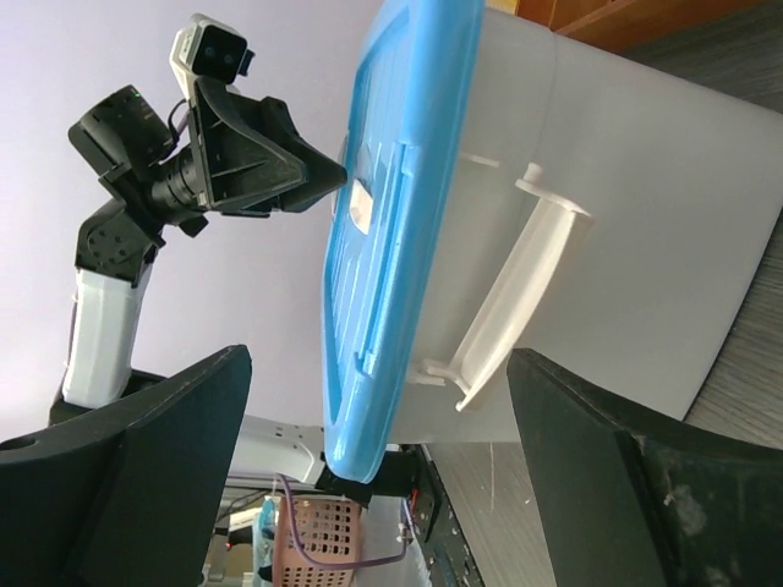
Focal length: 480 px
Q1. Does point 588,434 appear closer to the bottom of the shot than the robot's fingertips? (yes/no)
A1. Yes.

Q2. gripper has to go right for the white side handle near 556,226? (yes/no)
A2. Yes.

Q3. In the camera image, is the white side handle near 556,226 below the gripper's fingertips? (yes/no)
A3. No.

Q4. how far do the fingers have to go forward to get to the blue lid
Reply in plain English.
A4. Roughly 0.085m ahead of the tips.

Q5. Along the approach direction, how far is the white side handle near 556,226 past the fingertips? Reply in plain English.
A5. Roughly 0.042m.

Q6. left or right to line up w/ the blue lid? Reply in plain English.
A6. I'd say right.

